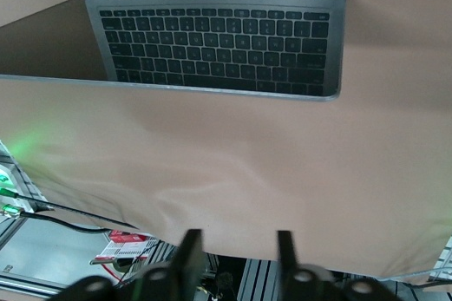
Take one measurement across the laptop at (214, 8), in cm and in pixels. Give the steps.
True size ≈ 26.1 cm
Opposite edges: (87, 8), (343, 8)
Size in the image = 343 - 87 = 256 px
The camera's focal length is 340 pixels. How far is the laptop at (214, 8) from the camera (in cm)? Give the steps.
Depth = focal length · true size / size in the image = 340 · 26.1 / 256 = 34.7 cm
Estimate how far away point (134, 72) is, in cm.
22.7
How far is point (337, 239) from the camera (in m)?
0.60
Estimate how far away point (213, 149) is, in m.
0.52
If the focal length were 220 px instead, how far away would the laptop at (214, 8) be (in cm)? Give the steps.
Depth = focal length · true size / size in the image = 220 · 26.1 / 256 = 22.4 cm
